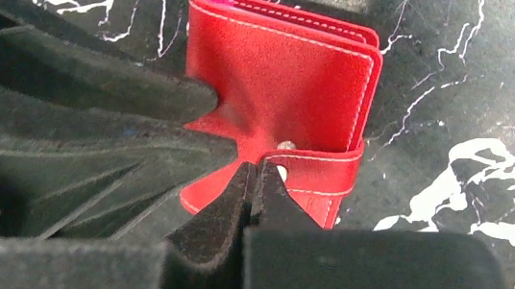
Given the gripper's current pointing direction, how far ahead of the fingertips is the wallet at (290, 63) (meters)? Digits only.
0.033

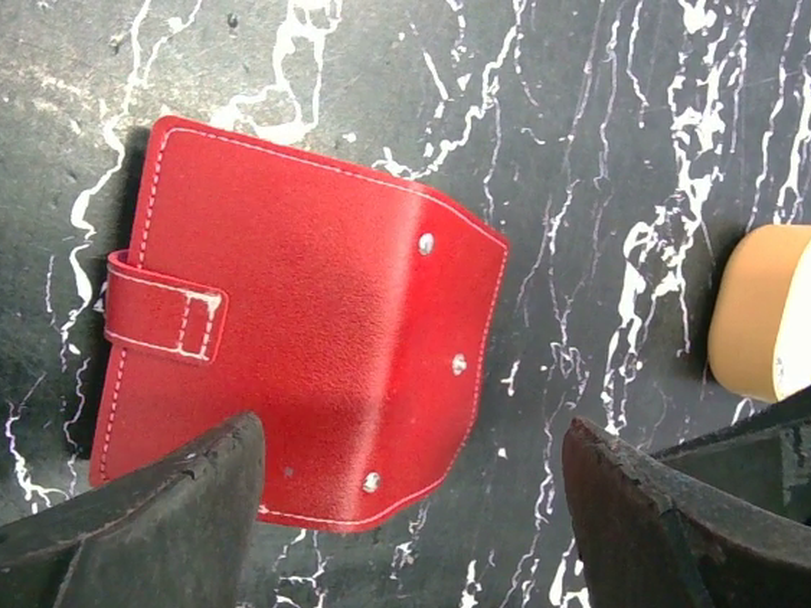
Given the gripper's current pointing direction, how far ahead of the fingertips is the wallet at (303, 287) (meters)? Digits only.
0.039

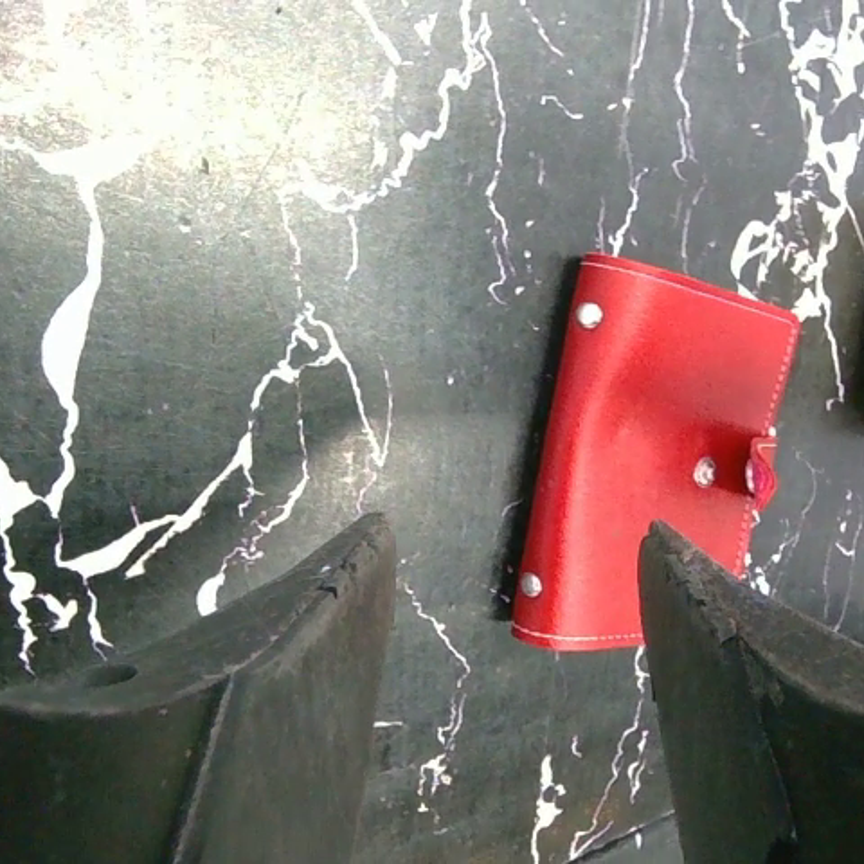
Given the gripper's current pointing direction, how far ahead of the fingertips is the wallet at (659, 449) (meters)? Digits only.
0.055

